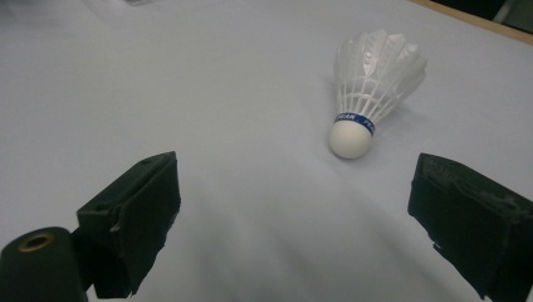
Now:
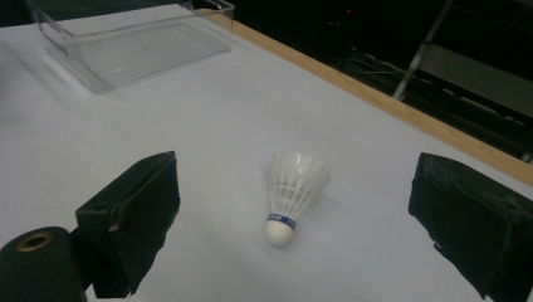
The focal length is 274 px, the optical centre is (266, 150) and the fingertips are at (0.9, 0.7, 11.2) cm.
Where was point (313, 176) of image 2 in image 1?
[403, 63]
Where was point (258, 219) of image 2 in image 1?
[319, 130]
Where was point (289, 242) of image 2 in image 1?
[365, 152]
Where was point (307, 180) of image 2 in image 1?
[393, 69]
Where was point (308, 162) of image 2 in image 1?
[396, 43]
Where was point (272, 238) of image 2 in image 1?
[341, 147]
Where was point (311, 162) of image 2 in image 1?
[400, 43]
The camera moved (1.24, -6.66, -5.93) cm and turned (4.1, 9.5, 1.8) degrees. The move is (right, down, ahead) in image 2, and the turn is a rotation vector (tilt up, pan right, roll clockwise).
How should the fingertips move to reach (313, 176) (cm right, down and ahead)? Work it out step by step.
Match in image 1: (403, 63)
Lens distortion: small
With the camera's turn undone = (403, 63) rotated by (-4.1, -9.5, -1.8) degrees = (346, 86)
Disparity in y = 86 - 176 = -90 px
Pixels from centre = 86 - 150 = -64 px
Depth = (focal length * move down - pixels from centre * move ahead) / disparity = (274 * (-6.66) - (-64) * (-5.93)) / (-90) = (-1824.84 - 379.52) / (-90) = -2204.36 / (-90) = 24.5 cm
Right of the camera = (x - centre x) * depth / focal length = (313 - 266) * 24.5 / 274 = 4.2 cm
Down from the camera = (y - centre y) * depth / focal length = (176 - 150) * 24.5 / 274 = 2.3 cm
Offset = (right, down, depth) - fingertips = (4.2, 2.3, 24.5) - (0.9, 0.7, 11.2) = (3.3, 1.6, 13.3) cm
Between the fingers? no
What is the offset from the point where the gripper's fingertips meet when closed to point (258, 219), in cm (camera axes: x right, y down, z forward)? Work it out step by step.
Match in image 1: (319, 130)
Lens distortion: small
With the camera's turn undone = (319, 130) rotated by (-4.1, -9.5, -1.8) degrees = (272, 149)
Disparity in y = 149 - 219 = -70 px
Pixels from centre = 149 - 150 = -1 px
Depth = (focal length * move down - pixels from centre * move ahead) / disparity = (274 * (-6.66) - (-1) * (-5.93)) / (-70) = (-1824.84 - 5.93) / (-70) = -1830.77 / (-70) = 26.2 cm
Right of the camera = (x - centre x) * depth / focal length = (258 - 266) * 26.2 / 274 = -0.8 cm
Down from the camera = (y - centre y) * depth / focal length = (219 - 150) * 26.2 / 274 = 6.6 cm
Offset = (right, down, depth) - fingertips = (-0.8, 6.6, 26.2) - (0.9, 0.7, 11.2) = (-1.7, 5.9, 15.0) cm
Between the fingers? no
